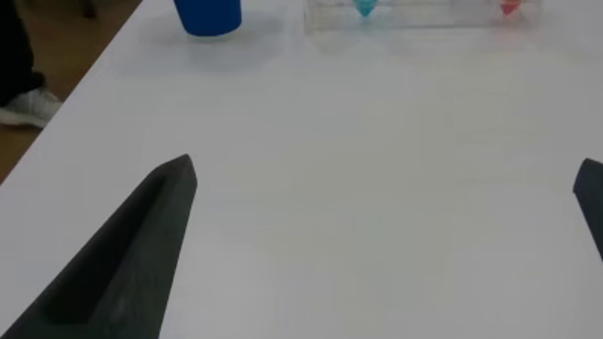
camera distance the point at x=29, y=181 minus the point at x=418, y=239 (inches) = 2.8
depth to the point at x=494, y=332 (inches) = 9.4
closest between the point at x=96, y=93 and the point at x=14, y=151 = point at x=96, y=93
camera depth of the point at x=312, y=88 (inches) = 16.8
